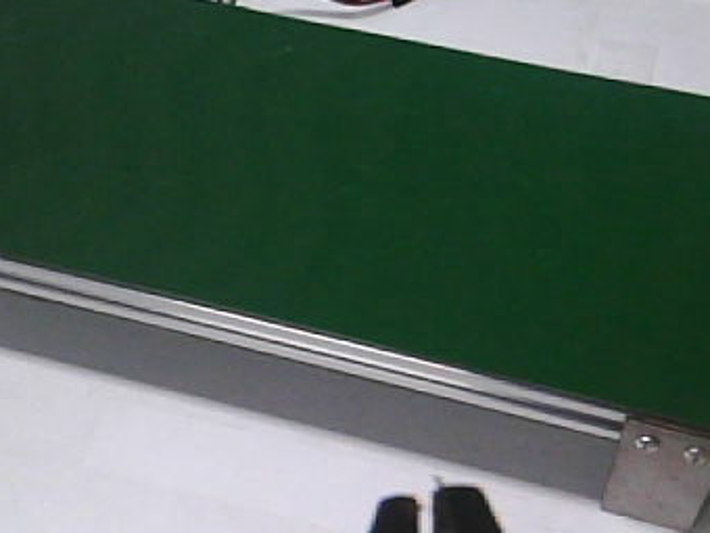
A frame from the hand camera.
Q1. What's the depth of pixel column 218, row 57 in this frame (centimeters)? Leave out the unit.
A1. 43.6

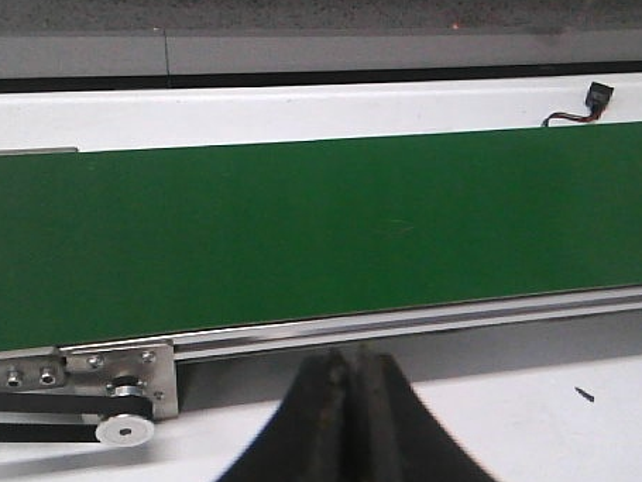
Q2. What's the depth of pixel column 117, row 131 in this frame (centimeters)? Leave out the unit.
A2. 56.6

